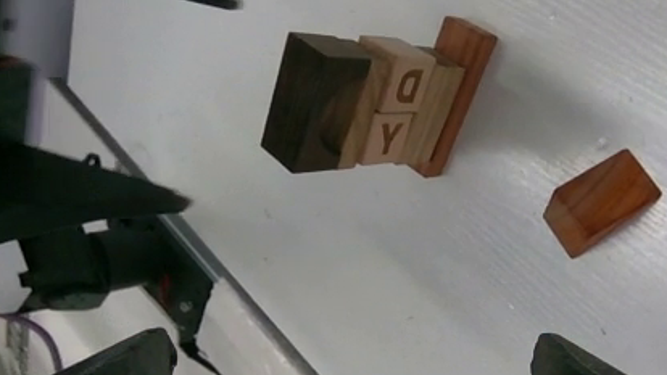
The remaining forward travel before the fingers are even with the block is fourteen centimetres.
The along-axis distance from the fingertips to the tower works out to eighteen centimetres.
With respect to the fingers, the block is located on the right.
